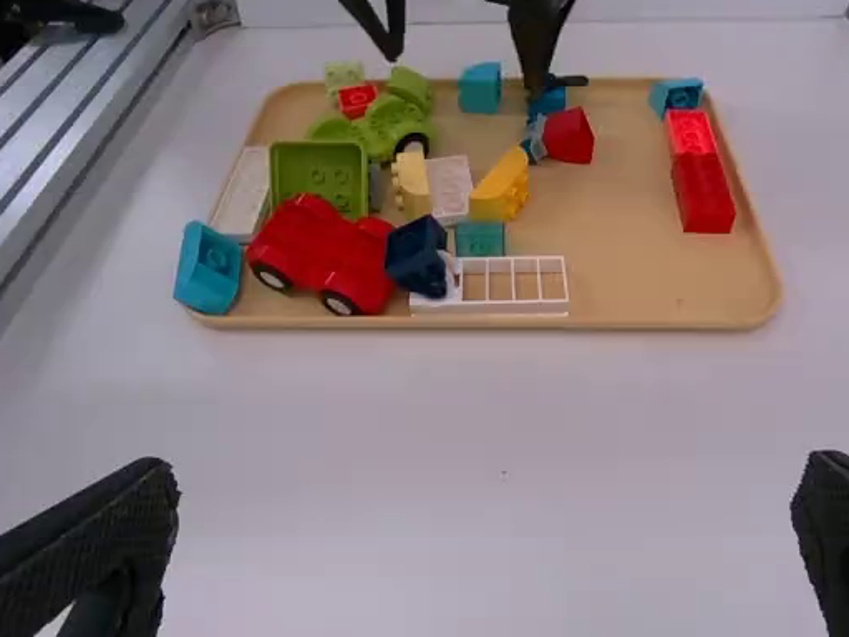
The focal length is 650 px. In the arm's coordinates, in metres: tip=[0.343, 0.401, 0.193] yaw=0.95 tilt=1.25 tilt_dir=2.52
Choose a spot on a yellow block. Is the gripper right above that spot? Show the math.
Yellow block: at (501, 194)
Spot straight below the gripper: below the image
Error right in the image: about 0.007 m
Error up in the image: about 0.295 m
Image right, in the arm's axes = (cos(yaw), sin(yaw)) = (cos(0.95), sin(0.95)) = (0.582, 0.813)
Image up, in the arm's axes = (-sin(yaw), cos(yaw)) = (-0.813, 0.582)
Move = error right * image right + error up * image up = 0.007 * (0.582, 0.813) + 0.295 * (-0.813, 0.582) = (-0.236, 0.177) m
Goal = tip + move = (0.343, 0.401) + (-0.236, 0.177) = (0.107, 0.578) m
Length of the move = sqrt((-0.236)^2 + 0.177^2) = 0.295 m
Lined up (within 0.02 m)? 0.295 >= 0.02, so no
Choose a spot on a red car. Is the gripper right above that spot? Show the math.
Red car: at (305, 249)
Spot straight below the gripper: below the image
Error right in the image: about -0.114 m
Error up in the image: about 0.242 m
Image right, in the arm's axes = (cos(yaw), sin(yaw)) = (cos(0.95), sin(0.95)) = (0.582, 0.813)
Image up, in the arm's axes = (-sin(yaw), cos(yaw)) = (-0.813, 0.582)
Move = error right * image right + error up * image up = -0.114 * (0.582, 0.813) + 0.242 * (-0.813, 0.582) = (-0.263, 0.048) m
Goal = tip + move = (0.343, 0.401) + (-0.263, 0.048) = (0.080, 0.449) m
Length of the move = sqrt((-0.263)^2 + 0.048^2) = 0.267 m
Lined up (within 0.02 m)? 0.267 >= 0.02, so no
